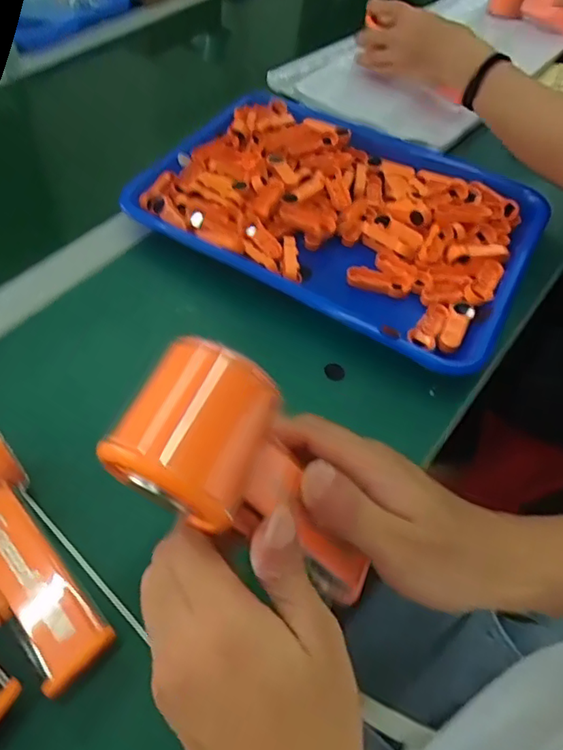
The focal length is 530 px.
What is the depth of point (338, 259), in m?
0.471
